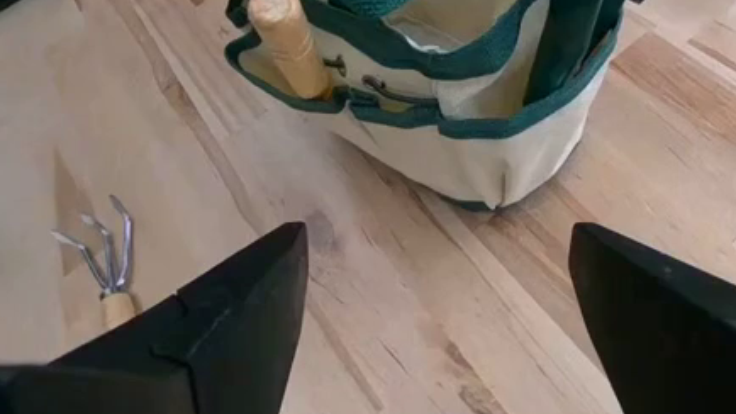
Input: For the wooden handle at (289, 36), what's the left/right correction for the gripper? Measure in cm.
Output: 5.0 centimetres left
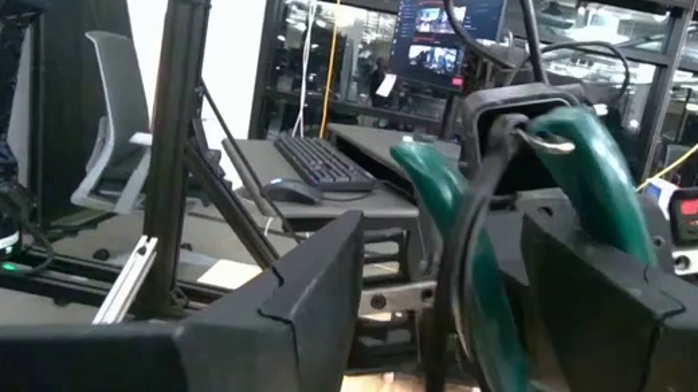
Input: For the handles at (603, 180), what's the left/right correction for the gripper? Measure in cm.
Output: 3.0 centimetres right
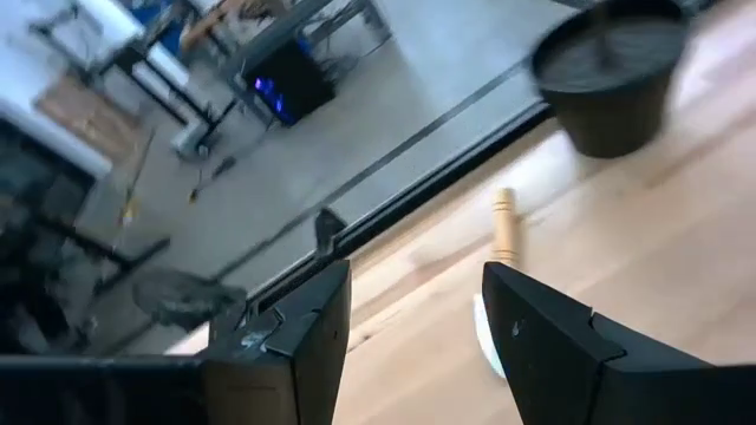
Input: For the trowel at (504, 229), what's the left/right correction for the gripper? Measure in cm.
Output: 11.1 centimetres right
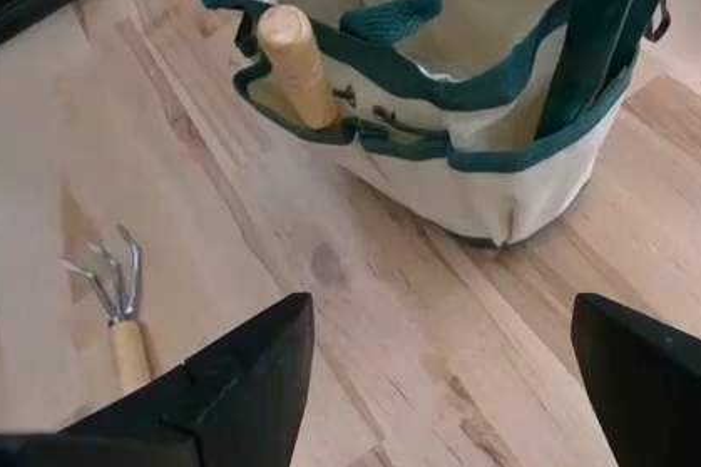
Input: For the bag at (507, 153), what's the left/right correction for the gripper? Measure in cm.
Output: 3.0 centimetres right
